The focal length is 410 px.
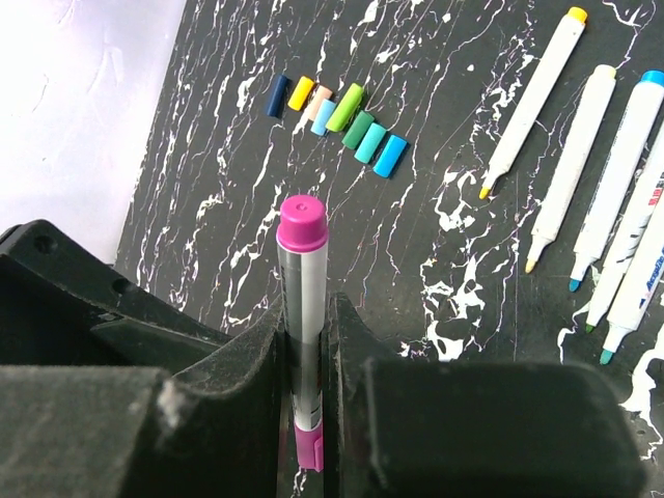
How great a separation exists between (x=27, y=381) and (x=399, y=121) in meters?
0.30

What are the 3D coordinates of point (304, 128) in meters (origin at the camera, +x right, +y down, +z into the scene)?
(-0.027, -0.118, 0.385)

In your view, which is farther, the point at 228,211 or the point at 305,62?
the point at 228,211

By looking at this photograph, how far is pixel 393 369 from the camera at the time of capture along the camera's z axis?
0.03 m

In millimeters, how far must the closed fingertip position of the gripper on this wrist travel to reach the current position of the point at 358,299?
170

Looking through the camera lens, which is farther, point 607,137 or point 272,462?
point 607,137

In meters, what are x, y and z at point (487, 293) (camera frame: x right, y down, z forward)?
(0.093, 0.024, 0.246)

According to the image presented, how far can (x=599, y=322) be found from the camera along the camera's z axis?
20.3 centimetres

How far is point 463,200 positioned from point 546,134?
60 millimetres

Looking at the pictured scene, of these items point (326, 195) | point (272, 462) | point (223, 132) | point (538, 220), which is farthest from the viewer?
point (223, 132)

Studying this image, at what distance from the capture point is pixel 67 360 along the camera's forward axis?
166mm

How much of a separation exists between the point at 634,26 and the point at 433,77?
117 millimetres

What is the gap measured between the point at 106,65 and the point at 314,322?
2.229 feet

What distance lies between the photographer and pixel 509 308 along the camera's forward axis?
0.23 m

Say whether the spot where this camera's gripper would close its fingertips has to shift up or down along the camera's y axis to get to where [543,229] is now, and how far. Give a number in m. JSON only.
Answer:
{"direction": "up", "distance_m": 0.029}

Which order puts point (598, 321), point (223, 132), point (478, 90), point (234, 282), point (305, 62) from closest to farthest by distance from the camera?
point (598, 321) < point (478, 90) < point (305, 62) < point (234, 282) < point (223, 132)

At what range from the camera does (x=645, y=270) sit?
186 mm

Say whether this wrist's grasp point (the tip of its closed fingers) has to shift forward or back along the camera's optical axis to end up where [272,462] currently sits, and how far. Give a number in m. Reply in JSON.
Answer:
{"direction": "back", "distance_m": 0.079}

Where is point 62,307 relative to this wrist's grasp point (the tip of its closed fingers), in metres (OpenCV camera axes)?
(-0.101, 0.005, 0.015)

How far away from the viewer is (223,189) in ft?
1.56

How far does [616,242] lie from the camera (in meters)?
0.20

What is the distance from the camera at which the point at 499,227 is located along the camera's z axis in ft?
0.80

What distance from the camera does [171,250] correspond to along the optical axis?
55.6 centimetres

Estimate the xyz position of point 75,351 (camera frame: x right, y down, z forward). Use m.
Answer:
(-0.108, 0.041, 0.169)

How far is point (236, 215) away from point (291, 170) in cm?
9.7

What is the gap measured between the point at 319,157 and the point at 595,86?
21.6 cm

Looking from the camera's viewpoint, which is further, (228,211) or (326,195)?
(228,211)
